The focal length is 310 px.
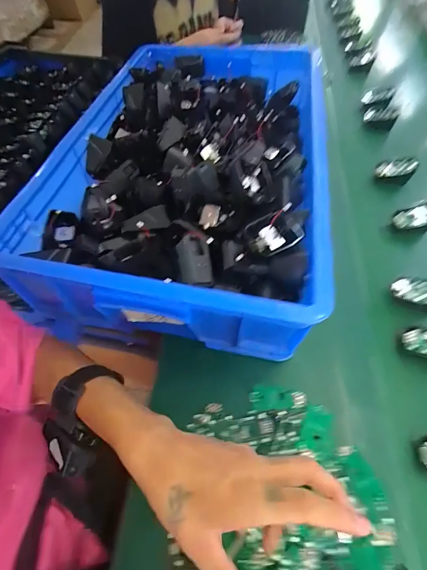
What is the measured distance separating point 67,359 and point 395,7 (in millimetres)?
1935

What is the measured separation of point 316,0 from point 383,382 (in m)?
1.752

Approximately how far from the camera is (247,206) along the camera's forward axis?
38.3 centimetres

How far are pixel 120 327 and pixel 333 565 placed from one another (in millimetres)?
347

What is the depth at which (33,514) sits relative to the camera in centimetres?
36.7

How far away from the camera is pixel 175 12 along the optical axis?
0.903 meters

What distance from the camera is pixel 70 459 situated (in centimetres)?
28.7

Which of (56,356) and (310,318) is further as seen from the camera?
(56,356)

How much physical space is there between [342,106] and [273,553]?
1035mm

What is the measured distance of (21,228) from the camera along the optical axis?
38.6 cm

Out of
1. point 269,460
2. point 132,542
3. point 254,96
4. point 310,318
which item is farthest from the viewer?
point 254,96

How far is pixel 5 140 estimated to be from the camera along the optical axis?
0.694 m

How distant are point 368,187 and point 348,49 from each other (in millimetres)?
695

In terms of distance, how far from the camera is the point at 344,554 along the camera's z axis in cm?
30.1

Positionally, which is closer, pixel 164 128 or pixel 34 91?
pixel 164 128

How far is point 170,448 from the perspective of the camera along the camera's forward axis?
0.246 meters

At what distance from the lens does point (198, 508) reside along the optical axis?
21.8cm

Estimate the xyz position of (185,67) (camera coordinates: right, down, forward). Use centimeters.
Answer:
(-6.2, -48.5, 67.0)

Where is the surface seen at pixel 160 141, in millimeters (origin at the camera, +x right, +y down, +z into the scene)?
(-94, -258, 540)

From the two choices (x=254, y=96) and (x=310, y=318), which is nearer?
(x=310, y=318)

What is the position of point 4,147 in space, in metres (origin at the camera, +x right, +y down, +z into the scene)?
(-0.476, -0.313, 0.684)

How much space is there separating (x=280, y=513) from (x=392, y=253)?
56.5 cm

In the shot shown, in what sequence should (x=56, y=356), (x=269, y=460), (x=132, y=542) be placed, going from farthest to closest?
(x=132, y=542), (x=56, y=356), (x=269, y=460)
